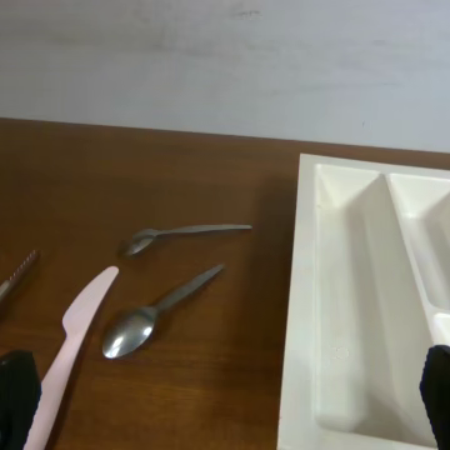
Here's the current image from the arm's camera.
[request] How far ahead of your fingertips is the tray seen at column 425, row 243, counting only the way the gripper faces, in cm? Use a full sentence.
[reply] Moving straight along its axis, the tool tip reaches the level of the tray seen at column 425, row 243 after 29.5 cm.
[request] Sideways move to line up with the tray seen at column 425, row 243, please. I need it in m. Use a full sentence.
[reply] The lateral move that lines the hand up with the tray seen at column 425, row 243 is 0.197 m right.
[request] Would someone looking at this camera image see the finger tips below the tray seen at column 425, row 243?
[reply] Yes.
